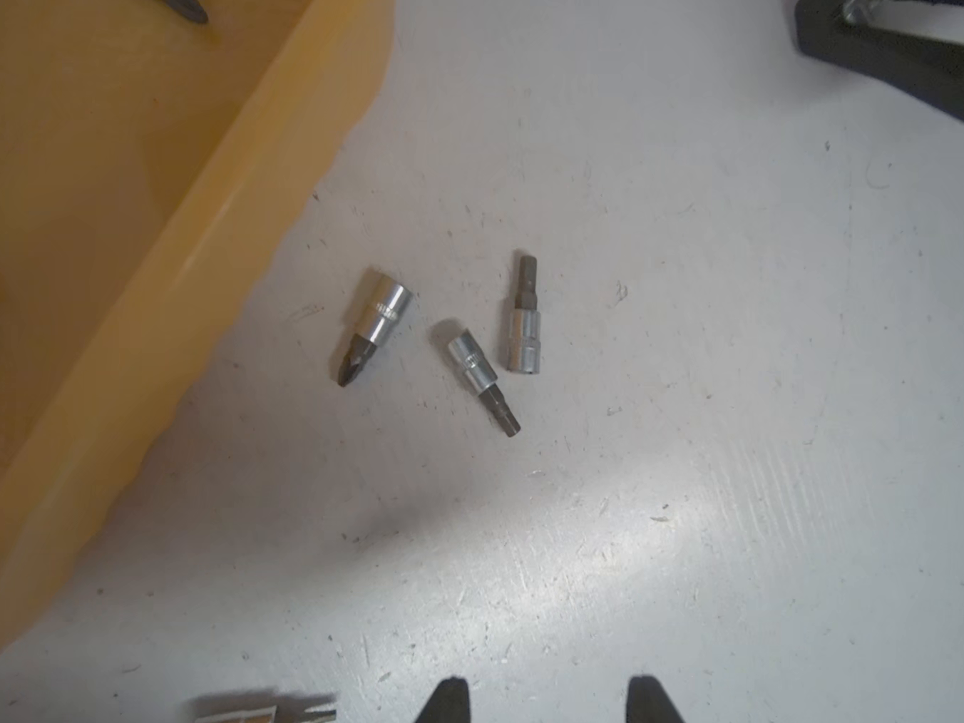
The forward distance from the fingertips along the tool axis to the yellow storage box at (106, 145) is 8.2cm.
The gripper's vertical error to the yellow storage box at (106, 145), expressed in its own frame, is 8.8cm up.
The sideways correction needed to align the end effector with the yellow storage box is 10.8cm left.
